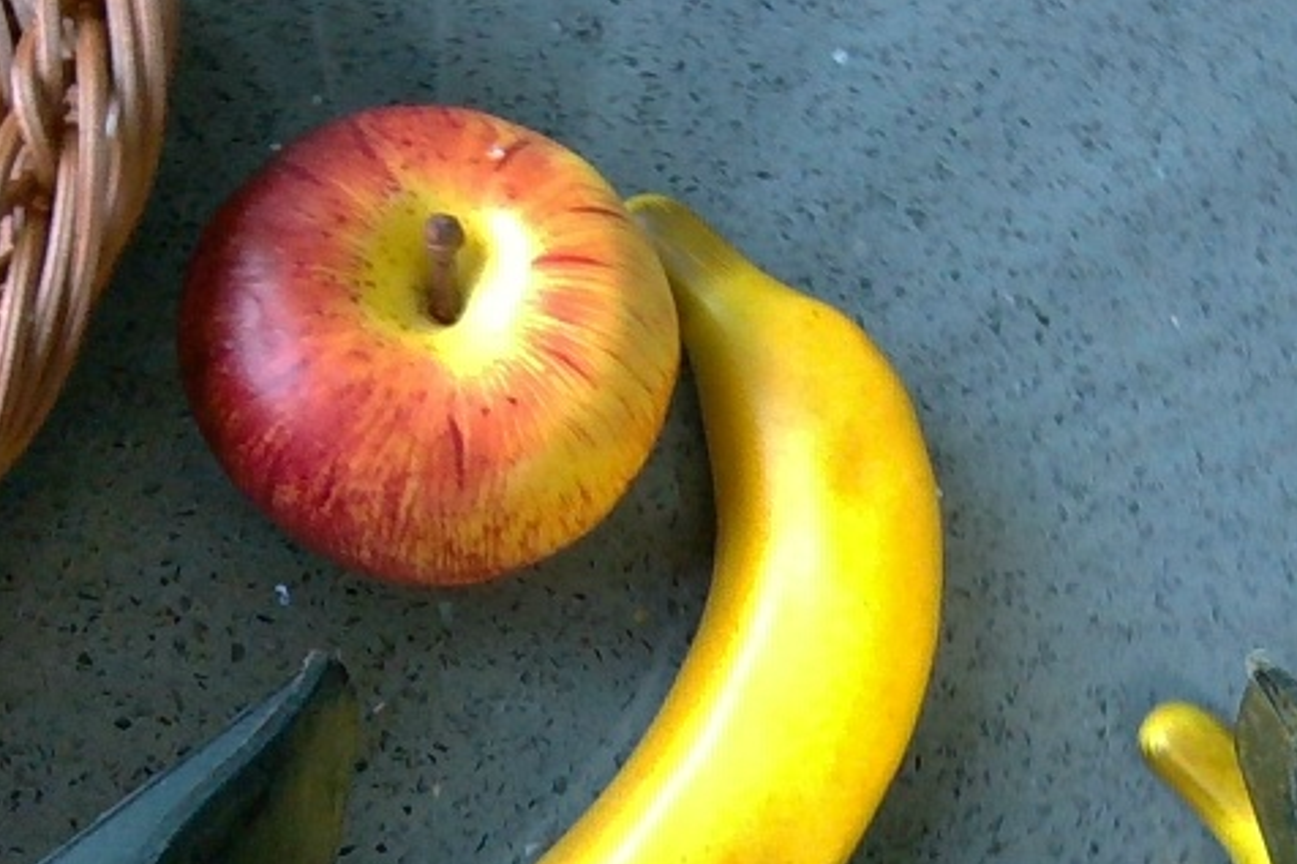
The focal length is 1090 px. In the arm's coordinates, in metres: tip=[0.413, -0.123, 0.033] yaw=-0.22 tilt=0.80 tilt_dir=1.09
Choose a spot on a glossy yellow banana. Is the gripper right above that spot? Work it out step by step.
Glossy yellow banana: pixel (826, 590)
Going straight down, the gripper lands at: (575, 713)
Error right in the picture ≈ 0.033 m
Error up in the picture ≈ 0.020 m
Picture right, in the arm's axes = (cos(yaw), sin(yaw)) = (cos(-0.22), sin(-0.22)) = (0.976, -0.218)
Picture up, in the arm's axes = (-sin(yaw), cos(yaw)) = (0.218, 0.976)
Move = error right * picture right + error up * picture up = 0.033 * (0.976, -0.218) + 0.020 * (0.218, 0.976) = (0.037, 0.012) m
Target = tip + move = (0.413, -0.123) + (0.037, 0.012) = (0.450, -0.111) m
Distance to move = sqrt(0.037^2 + 0.012^2) = 0.039 m
Lined up (within 0.02 m)? 0.039 >= 0.02, so no
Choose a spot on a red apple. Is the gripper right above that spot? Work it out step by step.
Red apple: pixel (431, 344)
Going straight down, the gripper lands at: (575, 713)
Error right in the picture ≈ -0.032 m
Error up in the picture ≈ 0.047 m
Picture right, in the arm's axes = (cos(yaw), sin(yaw)) = (cos(-0.22), sin(-0.22)) = (0.976, -0.218)
Picture up, in the arm's axes = (-sin(yaw), cos(yaw)) = (0.218, 0.976)
Move = error right * picture right + error up * picture up = -0.032 * (0.976, -0.218) + 0.047 * (0.218, 0.976) = (-0.021, 0.053) m
Target = tip + move = (0.413, -0.123) + (-0.021, 0.053) = (0.392, -0.070) m
Distance to move = sqrt((-0.021)^2 + 0.053^2) = 0.057 m
Lined up (within 0.02 m)? 0.057 >= 0.02, so no
